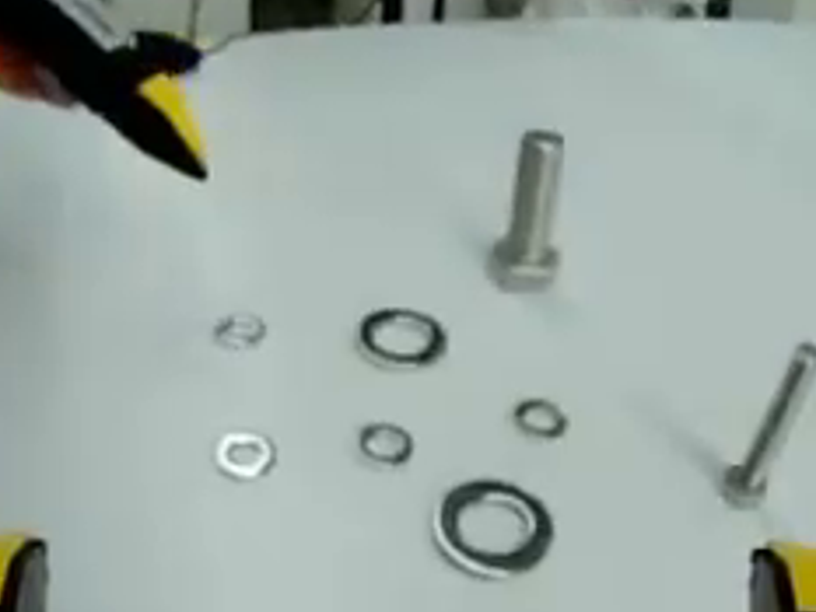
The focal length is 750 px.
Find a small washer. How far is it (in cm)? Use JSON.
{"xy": [397, 337], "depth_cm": 28.2}
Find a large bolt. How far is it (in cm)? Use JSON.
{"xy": [523, 264], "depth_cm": 31.3}
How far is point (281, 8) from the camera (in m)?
2.13
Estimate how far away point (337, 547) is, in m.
0.20
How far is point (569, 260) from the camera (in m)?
0.34
